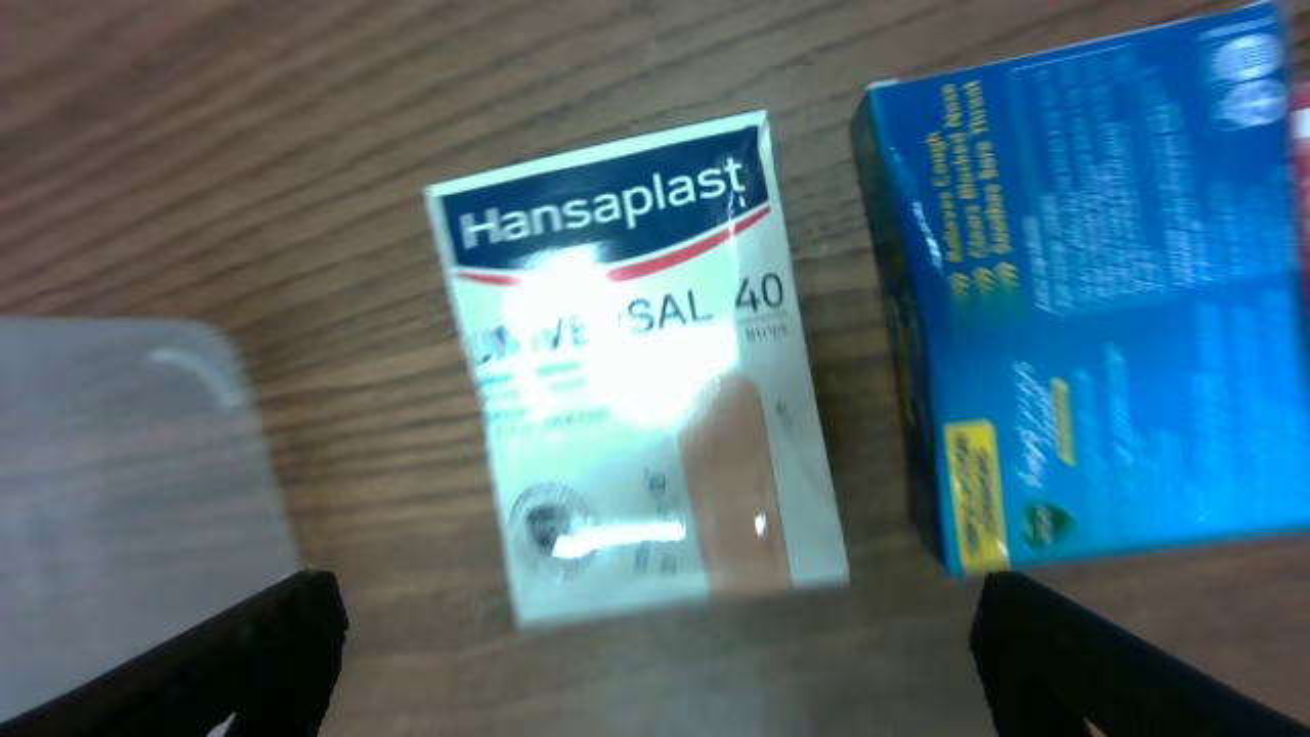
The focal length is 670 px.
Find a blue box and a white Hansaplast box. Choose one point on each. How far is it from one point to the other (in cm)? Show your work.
Blue box: at (1075, 170), depth ≈ 13.9 cm
White Hansaplast box: at (617, 254), depth ≈ 14.7 cm
Gap in the image plane ≈ 9.8 cm
Depth gap = 14.7 - 13.9 = 0.8 cm
Distance = √(gap in the image plane² + depth gap²) = √(9.8² + 0.8²) = 9.8 cm
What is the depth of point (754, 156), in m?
0.143
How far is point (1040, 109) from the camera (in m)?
0.139
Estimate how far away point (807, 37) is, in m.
0.172
